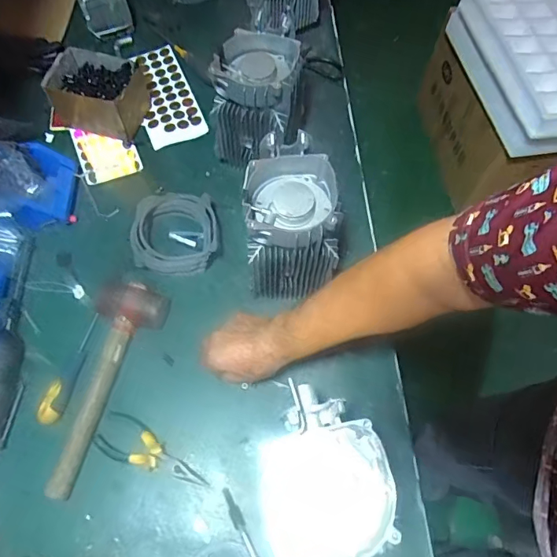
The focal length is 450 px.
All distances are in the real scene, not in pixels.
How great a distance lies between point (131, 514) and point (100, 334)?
0.765ft

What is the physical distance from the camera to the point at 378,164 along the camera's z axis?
67.30 inches

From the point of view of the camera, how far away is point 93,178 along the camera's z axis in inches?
30.26

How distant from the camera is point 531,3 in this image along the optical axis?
3.951ft

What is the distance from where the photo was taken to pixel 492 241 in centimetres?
30.7

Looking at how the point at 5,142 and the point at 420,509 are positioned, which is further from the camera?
the point at 5,142

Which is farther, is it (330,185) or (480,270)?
(330,185)

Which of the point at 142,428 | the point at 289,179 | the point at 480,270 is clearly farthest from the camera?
the point at 142,428

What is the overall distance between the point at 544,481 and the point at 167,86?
85.3 centimetres

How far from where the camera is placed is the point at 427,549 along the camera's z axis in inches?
22.90

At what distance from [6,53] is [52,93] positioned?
0.178 metres

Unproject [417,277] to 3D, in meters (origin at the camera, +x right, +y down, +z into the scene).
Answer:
(0.120, -0.001, 0.387)

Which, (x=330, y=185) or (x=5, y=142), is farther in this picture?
(x=5, y=142)

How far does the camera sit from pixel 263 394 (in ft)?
2.153

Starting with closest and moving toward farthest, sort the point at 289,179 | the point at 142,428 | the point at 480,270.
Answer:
the point at 480,270
the point at 289,179
the point at 142,428

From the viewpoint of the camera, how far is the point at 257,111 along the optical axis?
656 mm

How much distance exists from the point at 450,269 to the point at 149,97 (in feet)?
2.324

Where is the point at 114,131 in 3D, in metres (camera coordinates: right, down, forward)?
(-0.290, -0.260, 0.804)

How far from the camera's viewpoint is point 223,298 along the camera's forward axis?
71.5cm

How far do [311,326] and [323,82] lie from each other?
60.0 centimetres

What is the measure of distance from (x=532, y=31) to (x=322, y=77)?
2.302ft

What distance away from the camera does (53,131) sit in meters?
0.815

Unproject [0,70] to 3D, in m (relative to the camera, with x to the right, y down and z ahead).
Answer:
(-0.500, -0.375, 0.821)
